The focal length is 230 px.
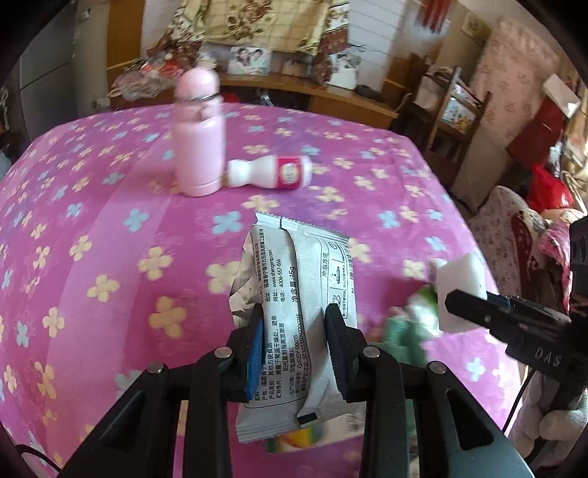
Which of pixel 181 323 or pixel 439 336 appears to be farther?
pixel 439 336

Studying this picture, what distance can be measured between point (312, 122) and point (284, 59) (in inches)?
42.26

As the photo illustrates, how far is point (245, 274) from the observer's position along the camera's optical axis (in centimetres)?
13.0

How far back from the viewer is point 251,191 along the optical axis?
30.8 cm

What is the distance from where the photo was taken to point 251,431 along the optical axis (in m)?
0.09

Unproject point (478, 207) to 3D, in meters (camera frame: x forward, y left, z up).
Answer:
(1.232, -1.370, 0.332)

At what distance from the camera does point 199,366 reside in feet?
0.22

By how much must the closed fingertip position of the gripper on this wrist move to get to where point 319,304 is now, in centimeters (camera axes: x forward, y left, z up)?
(-1.0, -1.4, 0.6)

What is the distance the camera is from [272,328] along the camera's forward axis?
0.10 m

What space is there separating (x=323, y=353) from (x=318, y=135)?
0.49 metres

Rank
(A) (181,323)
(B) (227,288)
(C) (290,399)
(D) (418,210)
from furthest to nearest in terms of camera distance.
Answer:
(D) (418,210)
(B) (227,288)
(A) (181,323)
(C) (290,399)

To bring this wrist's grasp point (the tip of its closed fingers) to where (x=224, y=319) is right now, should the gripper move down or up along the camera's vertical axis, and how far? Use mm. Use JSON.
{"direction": "down", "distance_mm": 27}

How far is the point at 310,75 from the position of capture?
1.07m

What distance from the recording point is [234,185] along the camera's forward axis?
297 millimetres

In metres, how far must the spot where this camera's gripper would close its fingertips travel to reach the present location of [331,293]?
0.03

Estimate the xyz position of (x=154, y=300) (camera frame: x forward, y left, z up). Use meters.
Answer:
(0.190, 0.138, -0.047)

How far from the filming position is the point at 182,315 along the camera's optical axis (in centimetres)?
18.9

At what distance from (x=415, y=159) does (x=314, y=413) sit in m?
0.66

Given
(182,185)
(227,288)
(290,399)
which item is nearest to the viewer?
(290,399)

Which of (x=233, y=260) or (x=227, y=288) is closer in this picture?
(x=227, y=288)

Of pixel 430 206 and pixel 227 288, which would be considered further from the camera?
pixel 430 206

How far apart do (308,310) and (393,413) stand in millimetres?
73

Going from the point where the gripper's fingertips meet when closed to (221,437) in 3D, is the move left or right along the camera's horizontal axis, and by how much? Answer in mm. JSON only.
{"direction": "left", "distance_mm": 18}

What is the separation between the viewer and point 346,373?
70 mm

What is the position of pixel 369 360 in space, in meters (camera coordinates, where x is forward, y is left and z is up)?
(0.071, -0.028, -0.039)

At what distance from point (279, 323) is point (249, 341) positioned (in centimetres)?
2.5
